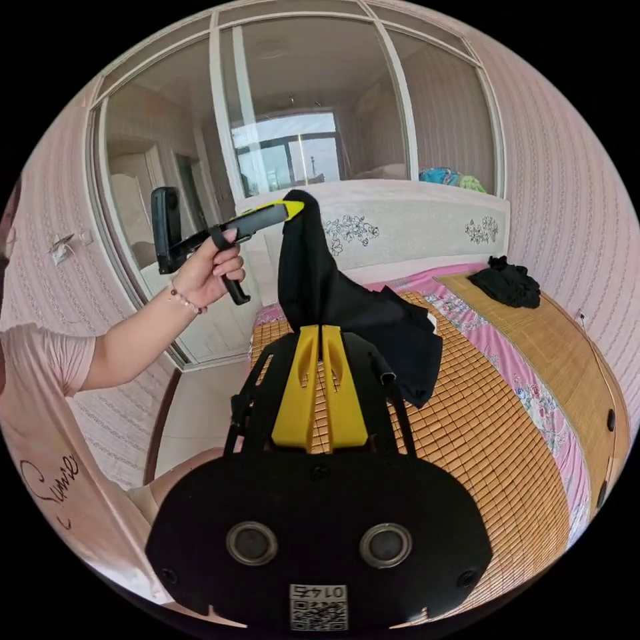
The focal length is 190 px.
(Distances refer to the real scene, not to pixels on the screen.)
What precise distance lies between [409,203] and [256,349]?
0.945 m

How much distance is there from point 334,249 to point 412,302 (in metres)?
0.418

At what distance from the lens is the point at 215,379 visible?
124.4 centimetres

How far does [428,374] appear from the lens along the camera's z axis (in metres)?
0.388

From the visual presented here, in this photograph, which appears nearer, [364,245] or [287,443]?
[287,443]

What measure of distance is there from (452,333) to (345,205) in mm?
673

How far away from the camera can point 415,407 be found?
0.409 metres

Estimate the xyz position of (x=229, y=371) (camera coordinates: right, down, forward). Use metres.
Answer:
(-0.692, 0.342, 1.300)

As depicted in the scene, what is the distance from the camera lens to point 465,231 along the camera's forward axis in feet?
2.745

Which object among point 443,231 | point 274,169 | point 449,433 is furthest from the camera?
point 443,231

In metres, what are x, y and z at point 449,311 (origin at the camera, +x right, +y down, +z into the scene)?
(0.540, -0.059, 0.670)

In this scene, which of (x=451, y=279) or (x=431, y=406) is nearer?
(x=431, y=406)

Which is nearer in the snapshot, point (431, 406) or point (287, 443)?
point (287, 443)

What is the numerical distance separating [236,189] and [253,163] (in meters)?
0.147

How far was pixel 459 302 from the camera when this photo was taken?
71.1 cm

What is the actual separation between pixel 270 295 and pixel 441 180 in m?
1.282

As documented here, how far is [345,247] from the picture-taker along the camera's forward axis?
2.668 feet

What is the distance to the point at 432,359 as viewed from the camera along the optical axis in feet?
1.335

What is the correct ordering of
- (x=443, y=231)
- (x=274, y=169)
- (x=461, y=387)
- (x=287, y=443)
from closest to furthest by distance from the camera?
(x=287, y=443) < (x=461, y=387) < (x=274, y=169) < (x=443, y=231)

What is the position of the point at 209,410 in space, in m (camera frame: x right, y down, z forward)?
(-0.741, 0.562, 1.046)

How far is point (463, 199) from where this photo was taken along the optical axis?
0.733 m

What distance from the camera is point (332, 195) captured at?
26.66 inches

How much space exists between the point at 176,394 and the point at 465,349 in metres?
1.792
